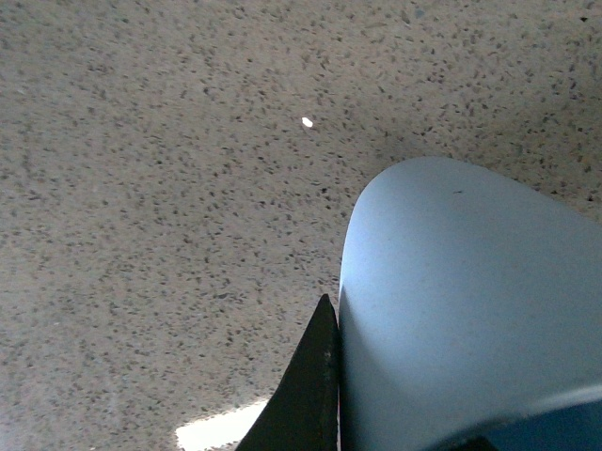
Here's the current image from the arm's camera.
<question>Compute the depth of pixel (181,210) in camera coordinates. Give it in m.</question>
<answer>0.181 metres</answer>
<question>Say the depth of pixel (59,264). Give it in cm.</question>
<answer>19.3 centimetres</answer>
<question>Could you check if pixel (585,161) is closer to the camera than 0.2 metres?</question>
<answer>yes</answer>
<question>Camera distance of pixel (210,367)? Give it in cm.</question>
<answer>18.8 centimetres</answer>
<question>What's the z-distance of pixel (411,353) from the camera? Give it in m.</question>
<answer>0.062 metres</answer>
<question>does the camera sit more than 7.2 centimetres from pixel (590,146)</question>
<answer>yes</answer>
